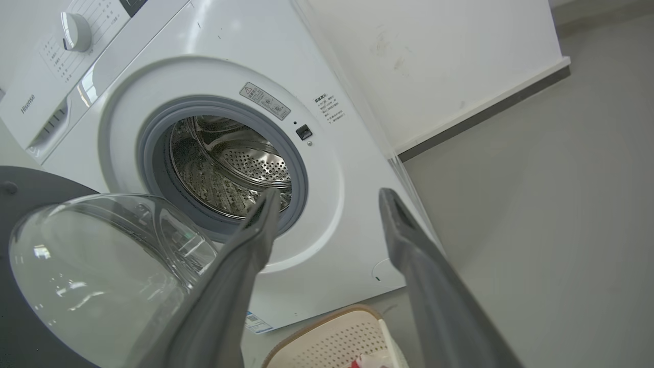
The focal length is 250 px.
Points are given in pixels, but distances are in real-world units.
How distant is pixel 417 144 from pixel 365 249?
63.4 centimetres

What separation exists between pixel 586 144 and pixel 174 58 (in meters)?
0.953

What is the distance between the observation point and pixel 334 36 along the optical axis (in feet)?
2.773

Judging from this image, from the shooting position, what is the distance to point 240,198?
0.862 m

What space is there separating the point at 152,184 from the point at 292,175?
302 mm

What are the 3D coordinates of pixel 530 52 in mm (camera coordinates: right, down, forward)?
(709, -443, 839)

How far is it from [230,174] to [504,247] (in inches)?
33.34

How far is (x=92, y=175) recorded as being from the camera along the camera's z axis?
1.650 ft

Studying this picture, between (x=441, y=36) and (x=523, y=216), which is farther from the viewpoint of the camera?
(x=441, y=36)

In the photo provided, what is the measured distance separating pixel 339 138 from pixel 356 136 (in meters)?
0.030

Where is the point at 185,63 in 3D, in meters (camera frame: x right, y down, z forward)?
(-0.213, -0.183, 0.387)

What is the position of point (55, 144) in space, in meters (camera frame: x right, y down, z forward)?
(-0.515, -0.071, 0.467)

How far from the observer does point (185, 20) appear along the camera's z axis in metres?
0.349

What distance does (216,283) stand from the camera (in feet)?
0.230

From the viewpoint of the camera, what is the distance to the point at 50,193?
1.125 ft

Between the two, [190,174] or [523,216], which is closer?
[523,216]

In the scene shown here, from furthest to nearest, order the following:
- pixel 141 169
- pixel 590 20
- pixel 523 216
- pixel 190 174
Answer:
pixel 590 20, pixel 190 174, pixel 523 216, pixel 141 169

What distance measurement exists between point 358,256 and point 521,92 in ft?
2.881

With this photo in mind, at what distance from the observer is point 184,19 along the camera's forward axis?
0.348m

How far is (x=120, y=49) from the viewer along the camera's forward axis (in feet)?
1.236

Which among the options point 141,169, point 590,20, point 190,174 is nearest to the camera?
point 141,169

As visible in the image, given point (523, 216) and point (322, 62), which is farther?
point (523, 216)

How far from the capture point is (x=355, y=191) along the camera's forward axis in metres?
0.477
